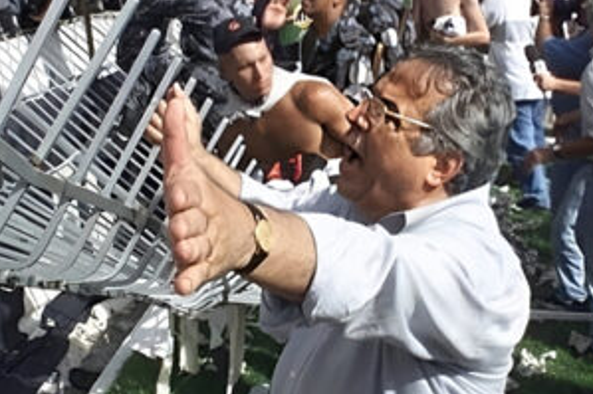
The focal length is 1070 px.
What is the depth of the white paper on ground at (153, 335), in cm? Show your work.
Edge pixels: (155, 305), (155, 359)
Real size ≈ 22.3 cm
Size in pixels = 359 − 305 = 54 px
Depth = focal length × real size / size in pixels = 1070 × 22.3 / 54 = 441.9 cm
